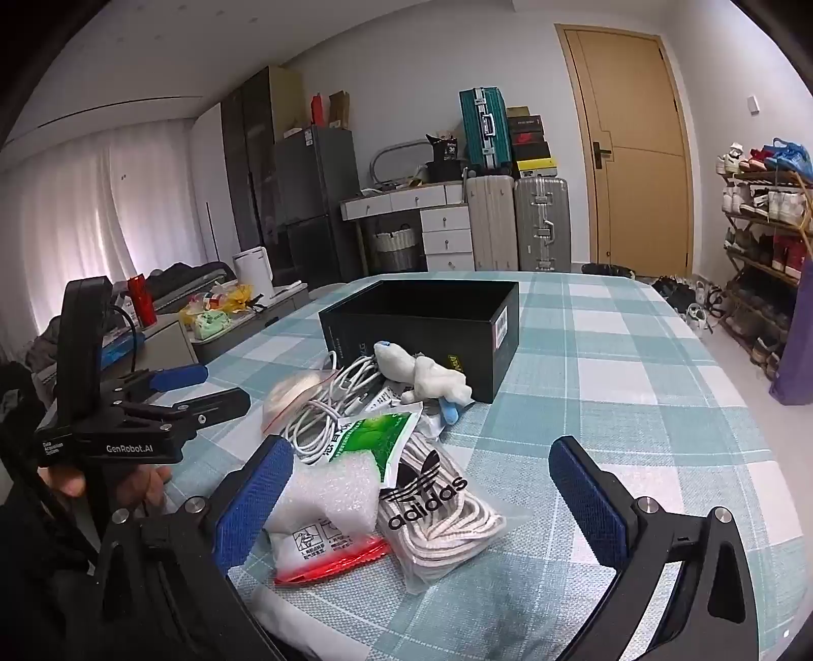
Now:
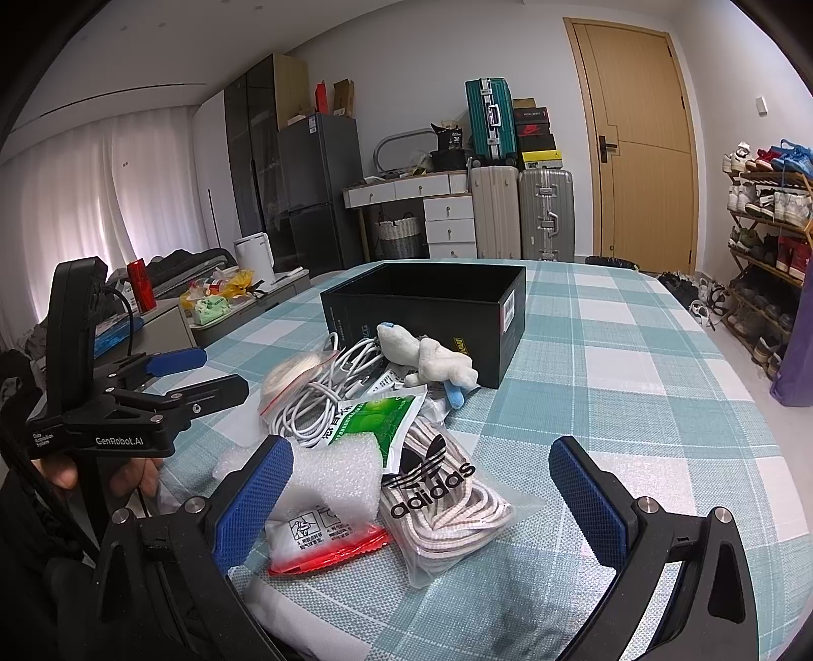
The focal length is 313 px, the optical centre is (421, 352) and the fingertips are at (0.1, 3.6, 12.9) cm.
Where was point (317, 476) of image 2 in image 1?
[318, 491]
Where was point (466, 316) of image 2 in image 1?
[459, 334]
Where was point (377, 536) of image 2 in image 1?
[376, 547]
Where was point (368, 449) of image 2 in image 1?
[365, 465]
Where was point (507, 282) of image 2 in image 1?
[499, 299]
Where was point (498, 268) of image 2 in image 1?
[490, 284]
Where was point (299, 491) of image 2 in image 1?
[301, 505]
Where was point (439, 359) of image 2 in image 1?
[434, 377]
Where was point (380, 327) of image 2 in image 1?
[377, 346]
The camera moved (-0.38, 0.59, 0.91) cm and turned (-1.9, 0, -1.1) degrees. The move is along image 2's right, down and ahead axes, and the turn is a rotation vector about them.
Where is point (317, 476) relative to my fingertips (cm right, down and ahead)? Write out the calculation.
Match in image 1: (318, 491)
Lens distortion: too large to triangulate
Depth ≈ 12.4 cm
Right of the camera ≈ -4.6 cm
Down from the camera ≈ 5.4 cm
Offset = (right, down, depth) − fingertips = (-4.6, 5.4, 12.4) − (0.1, 3.6, 12.9) = (-4.7, 1.8, -0.5) cm
If I closed now, would that point be between the fingertips? maybe
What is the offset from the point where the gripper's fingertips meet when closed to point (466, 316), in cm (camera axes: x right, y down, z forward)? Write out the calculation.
Match in image 1: (459, 334)
Lens distortion: small
With the camera's turn undone = (459, 334) rotated by (1.9, 0, 1.1) degrees = (460, 324)
Disparity in y = 324 − 316 = 8 px, too small to triangulate
Depth ≈ 23.0 cm
Right of the camera = (x − centre x) × depth / focal length = (466 − 421) × 23.0 / 313 = 3.3 cm
Down from the camera = (y − centre y) × depth / focal length = (316 − 352) × 23.0 / 313 = -2.6 cm
Offset = (right, down, depth) − fingertips = (3.3, -2.6, 23.0) − (0.1, 3.6, 12.9) = (3.2, -6.2, 10.1) cm
If I closed now, would that point be between the fingertips? no
